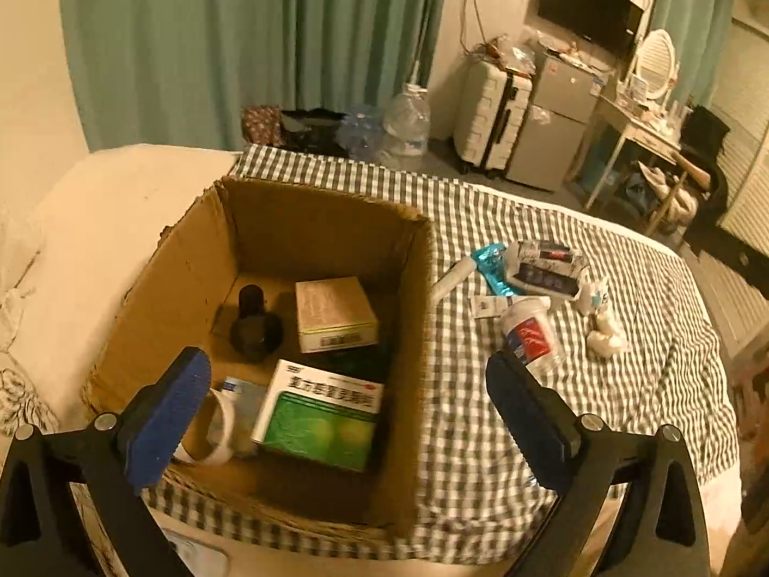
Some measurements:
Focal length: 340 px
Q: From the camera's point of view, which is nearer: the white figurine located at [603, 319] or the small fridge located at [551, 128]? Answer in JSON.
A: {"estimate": "white figurine"}
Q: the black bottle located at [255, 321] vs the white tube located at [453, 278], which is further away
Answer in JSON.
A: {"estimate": "white tube"}
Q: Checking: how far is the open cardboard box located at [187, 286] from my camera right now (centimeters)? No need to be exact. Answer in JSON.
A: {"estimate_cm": 31}
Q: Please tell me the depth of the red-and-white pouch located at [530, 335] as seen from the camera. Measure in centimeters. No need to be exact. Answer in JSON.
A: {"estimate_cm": 34}
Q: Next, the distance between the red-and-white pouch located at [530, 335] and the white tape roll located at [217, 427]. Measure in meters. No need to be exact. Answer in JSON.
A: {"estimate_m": 0.35}
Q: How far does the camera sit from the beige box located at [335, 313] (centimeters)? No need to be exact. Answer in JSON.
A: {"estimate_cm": 33}
